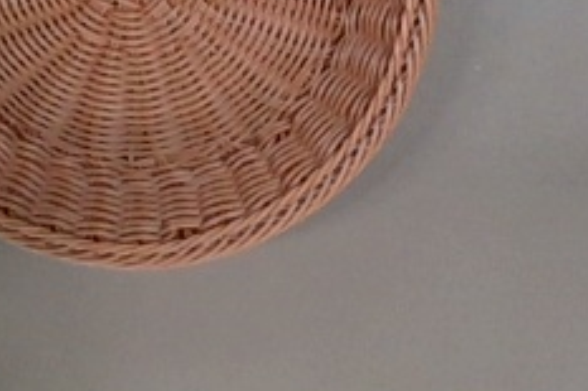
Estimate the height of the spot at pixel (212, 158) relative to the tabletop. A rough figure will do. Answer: Relative to the tabletop, the height of the spot at pixel (212, 158) is 20 mm.
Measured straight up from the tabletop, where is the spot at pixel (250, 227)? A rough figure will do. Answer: Measured up from the tabletop, the spot at pixel (250, 227) is at 56 mm.
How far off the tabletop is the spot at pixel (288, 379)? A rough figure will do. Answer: Relative to the tabletop, the height of the spot at pixel (288, 379) is 0 mm.
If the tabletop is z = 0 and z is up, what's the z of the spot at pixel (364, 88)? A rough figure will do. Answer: The spot at pixel (364, 88) is 47 mm above the tabletop.
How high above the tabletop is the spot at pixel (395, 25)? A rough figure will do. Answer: Relative to the tabletop, the height of the spot at pixel (395, 25) is 54 mm.
